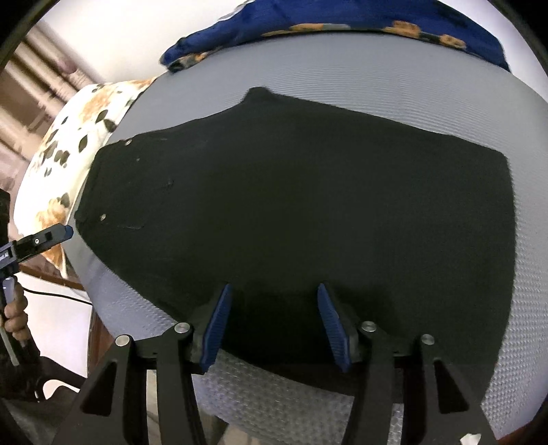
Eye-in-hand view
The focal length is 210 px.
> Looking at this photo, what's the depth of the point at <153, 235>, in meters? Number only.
0.180
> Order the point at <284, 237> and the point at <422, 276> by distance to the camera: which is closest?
point at <422, 276>
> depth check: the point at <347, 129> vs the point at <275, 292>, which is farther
point at <347, 129>
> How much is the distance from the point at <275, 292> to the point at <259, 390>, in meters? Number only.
0.068
